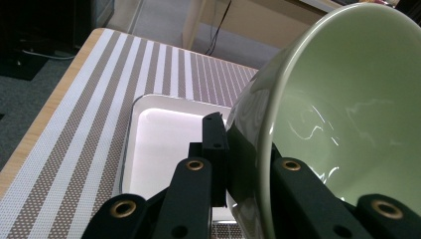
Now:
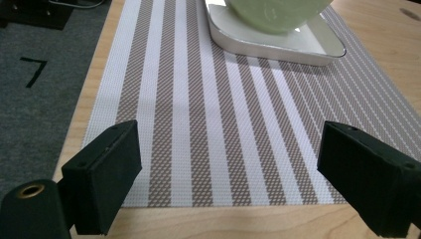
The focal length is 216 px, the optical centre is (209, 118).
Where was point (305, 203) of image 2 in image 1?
out of view
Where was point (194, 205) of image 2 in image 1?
out of view
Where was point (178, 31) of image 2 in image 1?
[86, 192]
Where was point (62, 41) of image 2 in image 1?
[27, 92]
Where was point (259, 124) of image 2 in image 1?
out of view
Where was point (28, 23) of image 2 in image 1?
out of view
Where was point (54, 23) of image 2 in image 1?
[22, 73]
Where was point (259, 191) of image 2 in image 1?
out of view
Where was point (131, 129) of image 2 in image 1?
on the gripper
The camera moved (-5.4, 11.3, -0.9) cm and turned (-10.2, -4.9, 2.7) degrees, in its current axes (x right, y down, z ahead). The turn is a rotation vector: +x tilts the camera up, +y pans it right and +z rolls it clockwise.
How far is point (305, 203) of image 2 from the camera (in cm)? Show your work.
Match in image 1: out of view, so can't triangulate
Depth ≈ 12.9 cm
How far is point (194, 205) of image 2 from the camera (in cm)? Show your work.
Match in image 1: out of view, so can't triangulate
Depth ≈ 11.3 cm
